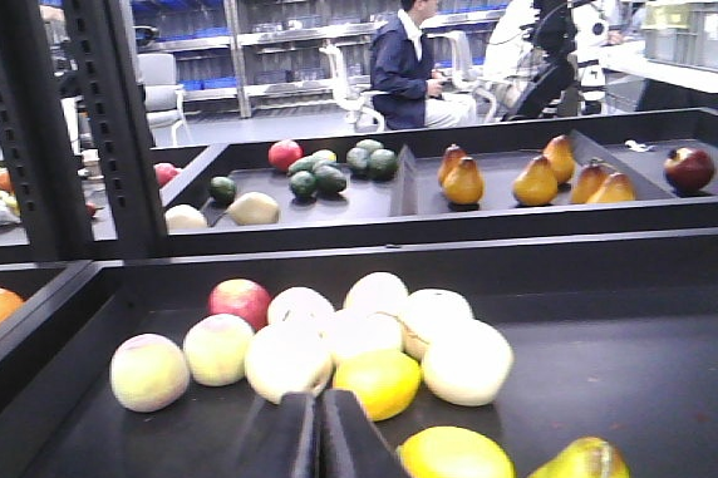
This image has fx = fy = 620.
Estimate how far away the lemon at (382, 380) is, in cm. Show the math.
Physical size ≈ 6.7 cm
Edges: (354, 355), (408, 404)
Size in the image = √((408 - 354)² + (404 - 355)²) = 73 px
Distance = focal length × physical size / size in the image = 620 × 6.7 / 73 = 56.9 cm
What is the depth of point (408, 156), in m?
1.453
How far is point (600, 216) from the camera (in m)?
0.875
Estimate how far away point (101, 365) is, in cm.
73.8
